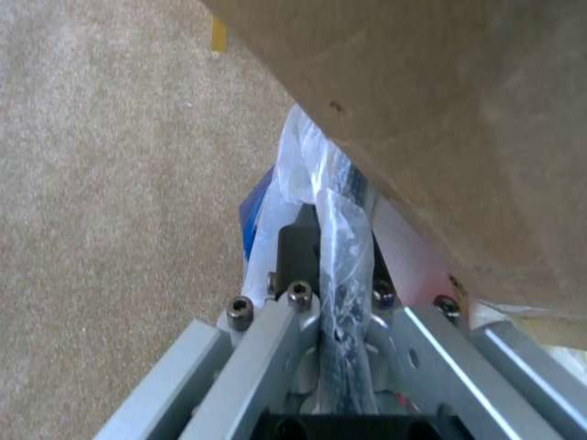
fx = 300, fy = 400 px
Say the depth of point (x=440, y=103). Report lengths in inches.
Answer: Approx. 2.4 in.
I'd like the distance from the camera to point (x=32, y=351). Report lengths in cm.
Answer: Approx. 34.3 cm.
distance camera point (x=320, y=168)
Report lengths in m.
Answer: Approx. 0.128 m.
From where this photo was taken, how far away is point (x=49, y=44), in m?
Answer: Approx. 0.458 m.
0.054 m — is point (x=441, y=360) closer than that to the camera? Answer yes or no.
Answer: No.
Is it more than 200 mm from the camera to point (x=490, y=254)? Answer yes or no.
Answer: No.
